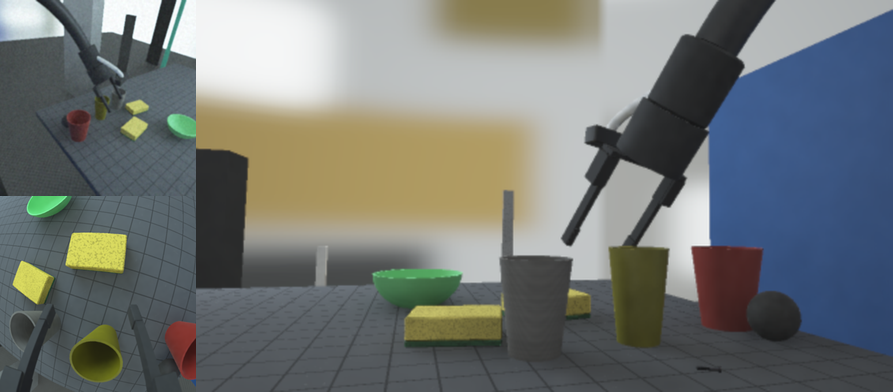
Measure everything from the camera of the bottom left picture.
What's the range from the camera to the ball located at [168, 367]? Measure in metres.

0.165 metres

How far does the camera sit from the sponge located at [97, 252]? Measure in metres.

0.202 metres

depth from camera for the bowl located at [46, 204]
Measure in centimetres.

25.9 centimetres

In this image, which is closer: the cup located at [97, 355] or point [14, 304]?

the cup located at [97, 355]

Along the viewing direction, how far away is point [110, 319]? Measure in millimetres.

230 millimetres

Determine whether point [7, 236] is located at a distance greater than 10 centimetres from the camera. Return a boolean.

true

